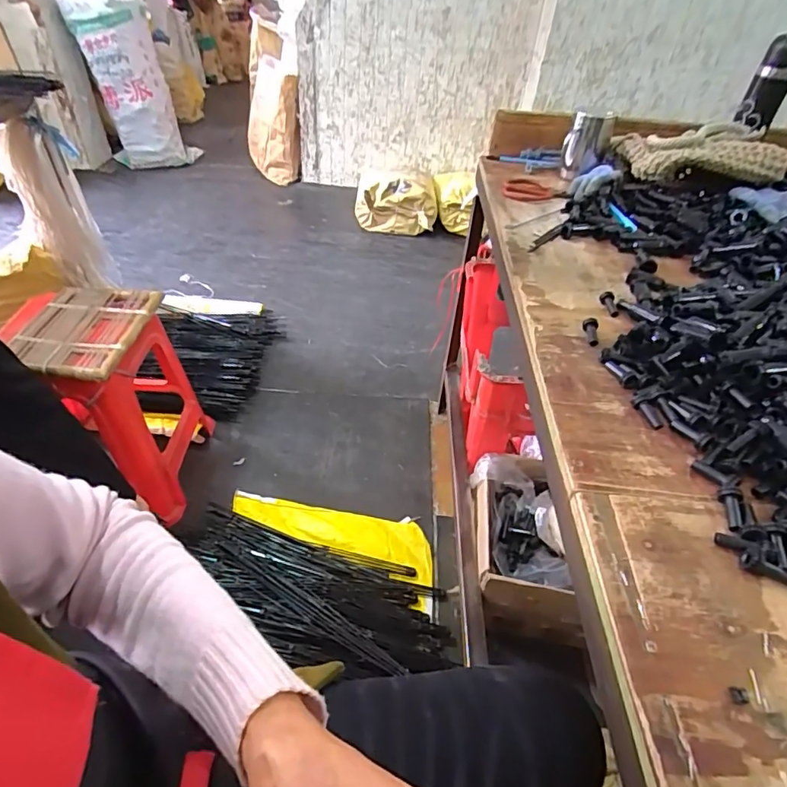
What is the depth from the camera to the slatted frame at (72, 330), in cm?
106.7
